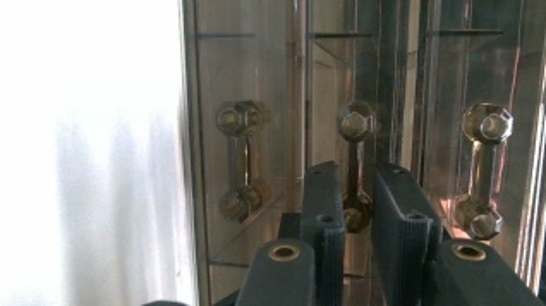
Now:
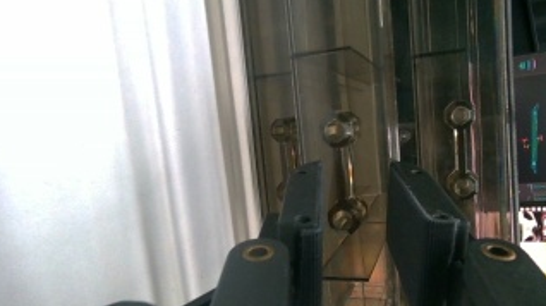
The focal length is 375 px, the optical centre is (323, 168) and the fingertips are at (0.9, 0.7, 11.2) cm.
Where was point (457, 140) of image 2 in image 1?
[478, 156]
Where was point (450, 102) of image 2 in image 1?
[479, 103]
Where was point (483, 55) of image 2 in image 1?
[526, 41]
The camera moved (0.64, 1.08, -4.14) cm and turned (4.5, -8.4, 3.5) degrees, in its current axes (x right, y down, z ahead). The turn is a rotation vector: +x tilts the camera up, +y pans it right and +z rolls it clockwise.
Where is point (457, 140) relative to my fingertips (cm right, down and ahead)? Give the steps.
Same point in image 1: (478, 156)
Lens distortion: small
Without the rotation = (478, 156) rotated by (-4.5, 8.4, -3.5) degrees = (547, 174)
Shift in x = 547 - 457 = 90 px
Pixels from centre = 547 - 323 = 224 px
Depth = (focal length * move right - pixels from centre * move ahead) / shift = (375 * 0.64 - 224 * (-4.14)) / 90 = (240 - (-927.36)) / 90 = 1167.36 / 90 = 13.0 cm
Right of the camera = (x - centre x) * depth / focal length = (457 - 323) * 13.0 / 375 = 4.6 cm
Down from the camera = (y - centre y) * depth / focal length = (140 - 168) * 13.0 / 375 = -1.0 cm
Offset = (right, down, depth) - fingertips = (4.6, -1.0, 13.0) - (0.9, 0.7, 11.2) = (3.7, -1.7, 1.8) cm
Would closing now pinch that exact spot? no
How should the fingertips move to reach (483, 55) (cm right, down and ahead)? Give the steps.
Same point in image 1: (526, 41)
Lens distortion: small
Without the rotation = (526, 41) rotated by (-4.5, 8.4, -3.5) degrees = (589, 48)
Shift in x = 589 - 483 = 106 px
Pixels from centre = 589 - 323 = 266 px
Depth = (focal length * move right - pixels from centre * move ahead) / shift = (375 * 0.64 - 266 * (-4.14)) / 106 = (240 - (-1101.24)) / 106 = 1341.24 / 106 = 12.7 cm
Right of the camera = (x - centre x) * depth / focal length = (483 - 323) * 12.7 / 375 = 5.4 cm
Down from the camera = (y - centre y) * depth / focal length = (55 - 168) * 12.7 / 375 = -3.8 cm
Offset = (right, down, depth) - fingertips = (5.4, -3.8, 12.7) - (0.9, 0.7, 11.2) = (4.5, -4.5, 1.5) cm
Would closing now pinch that exact spot? no
